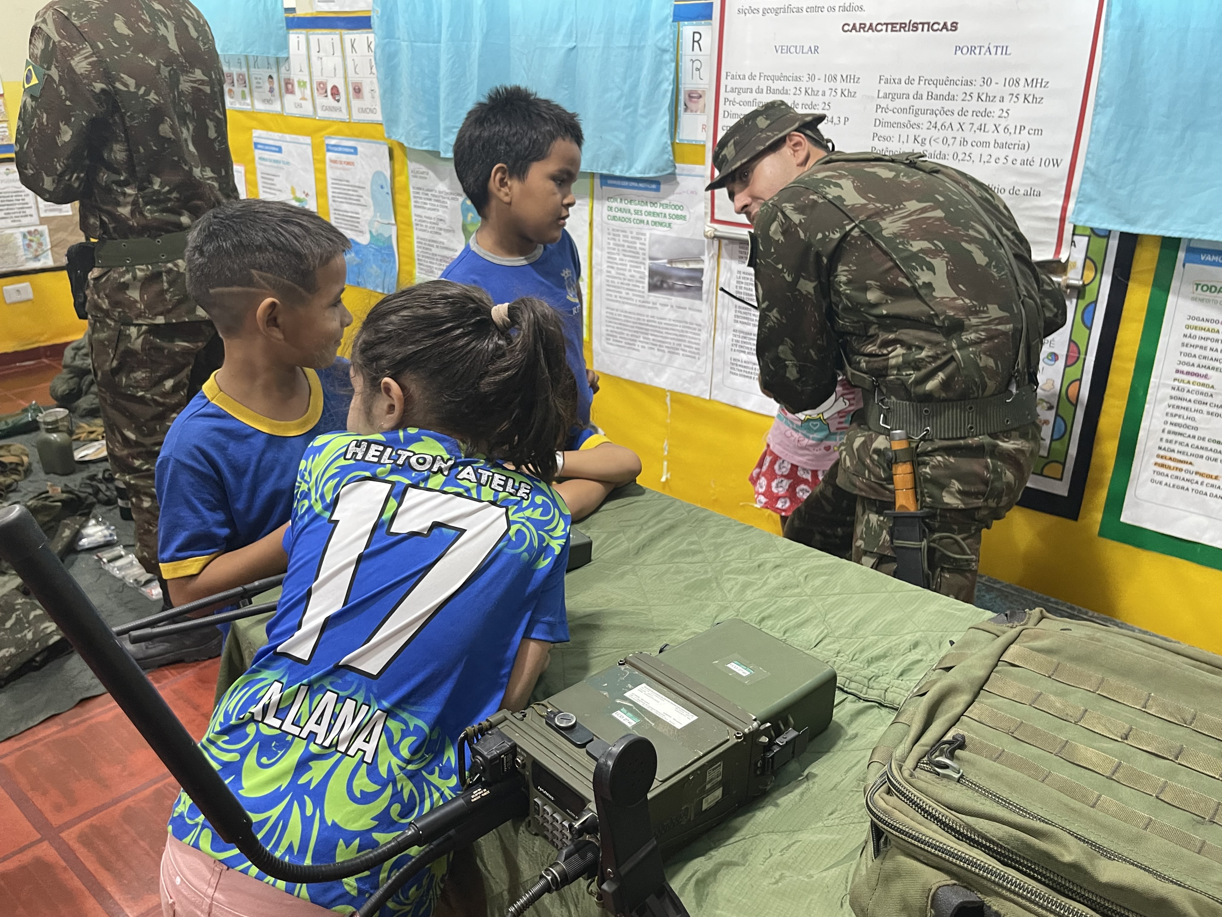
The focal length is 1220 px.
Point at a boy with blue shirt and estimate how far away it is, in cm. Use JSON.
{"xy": [251, 401], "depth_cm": 177.5}
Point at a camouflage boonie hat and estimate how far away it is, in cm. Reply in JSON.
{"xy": [759, 137], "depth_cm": 226.1}
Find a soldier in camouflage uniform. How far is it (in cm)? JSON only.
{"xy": [892, 331], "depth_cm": 205.2}
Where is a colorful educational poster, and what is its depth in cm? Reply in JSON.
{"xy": [1078, 371], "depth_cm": 237.0}
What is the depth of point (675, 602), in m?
1.813
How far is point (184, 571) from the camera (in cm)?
172.2
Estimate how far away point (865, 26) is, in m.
2.435
